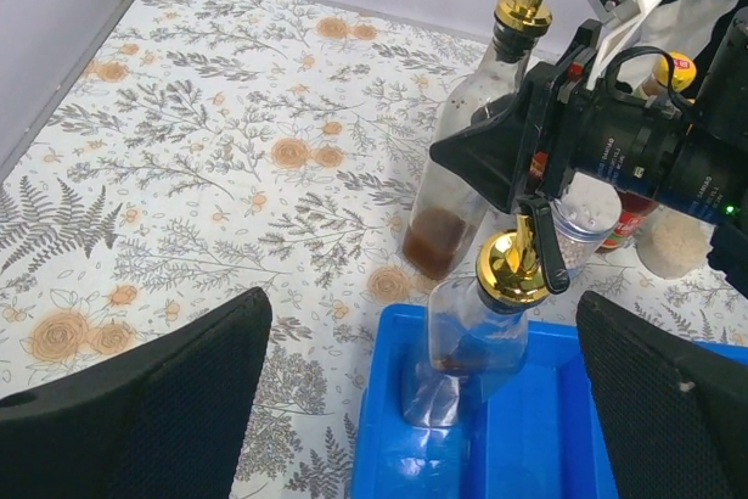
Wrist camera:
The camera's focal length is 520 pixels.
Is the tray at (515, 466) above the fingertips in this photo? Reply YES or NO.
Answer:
NO.
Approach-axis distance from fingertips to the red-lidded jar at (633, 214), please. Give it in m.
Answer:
It's 0.246 m.
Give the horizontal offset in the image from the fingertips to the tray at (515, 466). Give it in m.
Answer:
Close to 0.070 m to the right.
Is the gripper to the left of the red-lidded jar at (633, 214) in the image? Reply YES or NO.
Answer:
YES
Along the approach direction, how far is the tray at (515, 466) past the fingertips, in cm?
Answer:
4.9 cm forward.
